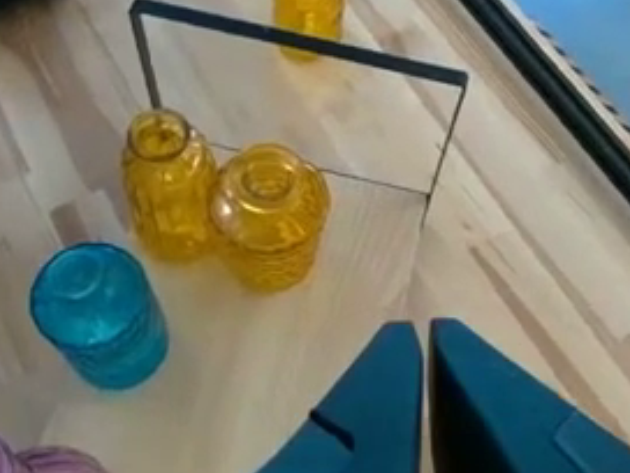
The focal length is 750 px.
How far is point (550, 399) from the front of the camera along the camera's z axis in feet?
0.247

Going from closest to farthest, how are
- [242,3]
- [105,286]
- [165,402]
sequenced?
[105,286]
[165,402]
[242,3]

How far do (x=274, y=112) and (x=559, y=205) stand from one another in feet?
0.805

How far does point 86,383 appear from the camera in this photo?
0.478 meters

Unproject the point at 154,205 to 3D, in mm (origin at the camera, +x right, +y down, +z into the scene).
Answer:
(-97, -19, 461)

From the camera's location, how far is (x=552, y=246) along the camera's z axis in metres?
0.578

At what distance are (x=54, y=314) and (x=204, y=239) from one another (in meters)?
0.129

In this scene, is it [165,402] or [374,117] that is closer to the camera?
[165,402]

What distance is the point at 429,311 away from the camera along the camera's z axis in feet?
1.809

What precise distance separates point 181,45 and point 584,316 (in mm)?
404

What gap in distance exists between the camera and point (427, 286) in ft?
1.841

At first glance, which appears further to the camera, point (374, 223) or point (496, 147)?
point (496, 147)

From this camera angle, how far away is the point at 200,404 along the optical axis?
474mm

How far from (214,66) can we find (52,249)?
20.7cm

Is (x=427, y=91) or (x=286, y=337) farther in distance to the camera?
(x=427, y=91)

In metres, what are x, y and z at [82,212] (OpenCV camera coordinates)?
(-0.176, -0.019, 0.581)

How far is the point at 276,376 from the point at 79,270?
146 millimetres

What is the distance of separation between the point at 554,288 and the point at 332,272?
17.6cm

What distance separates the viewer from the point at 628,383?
0.530m

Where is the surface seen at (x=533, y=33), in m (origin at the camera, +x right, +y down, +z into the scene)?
(0.196, -0.181, 0.656)

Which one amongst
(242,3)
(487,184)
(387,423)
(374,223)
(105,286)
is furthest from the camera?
(242,3)

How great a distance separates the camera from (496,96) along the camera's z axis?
0.643 meters

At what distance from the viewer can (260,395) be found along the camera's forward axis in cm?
47.7
